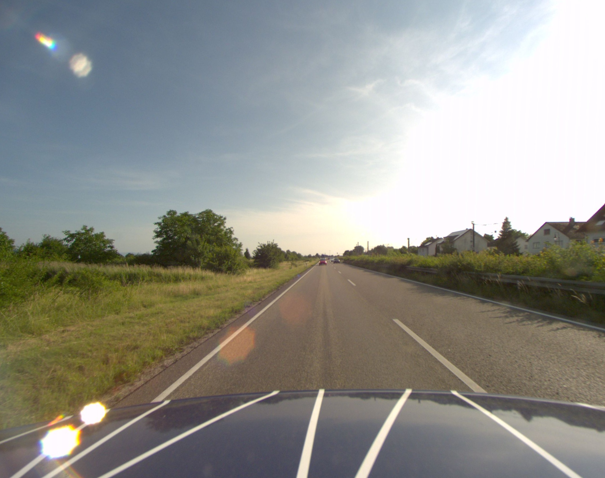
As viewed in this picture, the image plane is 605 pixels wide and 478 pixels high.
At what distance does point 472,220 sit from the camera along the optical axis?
38918 millimetres

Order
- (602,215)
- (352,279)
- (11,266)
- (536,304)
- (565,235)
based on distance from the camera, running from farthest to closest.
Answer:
(565,235) > (602,215) > (352,279) > (11,266) > (536,304)

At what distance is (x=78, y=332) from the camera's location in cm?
721

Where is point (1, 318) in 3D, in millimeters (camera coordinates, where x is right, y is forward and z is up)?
(-7442, 6873, -2007)

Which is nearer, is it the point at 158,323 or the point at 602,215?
the point at 158,323

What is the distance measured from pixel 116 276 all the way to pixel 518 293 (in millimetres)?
24239

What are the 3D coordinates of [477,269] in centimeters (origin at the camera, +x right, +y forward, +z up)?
(736, 1019, -126)

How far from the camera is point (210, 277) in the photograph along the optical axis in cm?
2622

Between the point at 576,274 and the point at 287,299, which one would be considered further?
the point at 287,299

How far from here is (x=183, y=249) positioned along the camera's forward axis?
126 ft

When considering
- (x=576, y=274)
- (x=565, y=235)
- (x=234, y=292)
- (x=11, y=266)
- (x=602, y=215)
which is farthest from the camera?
(x=565, y=235)

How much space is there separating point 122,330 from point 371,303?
7240mm

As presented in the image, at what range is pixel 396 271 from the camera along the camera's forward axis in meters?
21.2

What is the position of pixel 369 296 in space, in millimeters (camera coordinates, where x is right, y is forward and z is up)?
(2862, 10439, -2410)

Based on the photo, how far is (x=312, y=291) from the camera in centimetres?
1289

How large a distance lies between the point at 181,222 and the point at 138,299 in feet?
96.0

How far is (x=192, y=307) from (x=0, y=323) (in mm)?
4214

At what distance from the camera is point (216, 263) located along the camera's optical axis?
2991 cm

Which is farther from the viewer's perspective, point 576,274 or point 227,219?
point 227,219

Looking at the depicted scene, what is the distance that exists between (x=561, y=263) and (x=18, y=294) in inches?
619

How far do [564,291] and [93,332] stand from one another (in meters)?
12.4

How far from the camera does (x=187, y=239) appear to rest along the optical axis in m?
38.8

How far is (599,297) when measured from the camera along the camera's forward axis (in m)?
5.37
